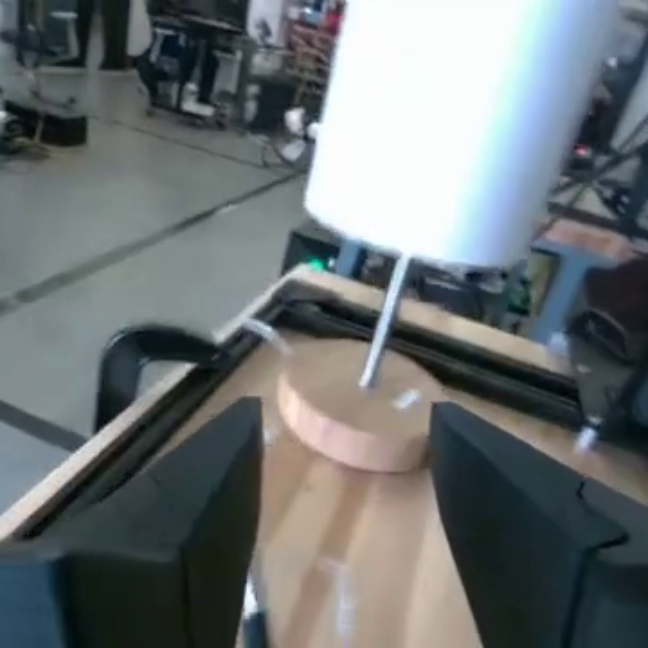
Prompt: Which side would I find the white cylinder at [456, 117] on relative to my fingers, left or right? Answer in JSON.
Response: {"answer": "right"}

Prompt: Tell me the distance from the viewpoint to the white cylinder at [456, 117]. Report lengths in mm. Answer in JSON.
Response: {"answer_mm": 327}

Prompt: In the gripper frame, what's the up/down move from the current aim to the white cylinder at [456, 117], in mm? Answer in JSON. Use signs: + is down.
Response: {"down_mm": -56}

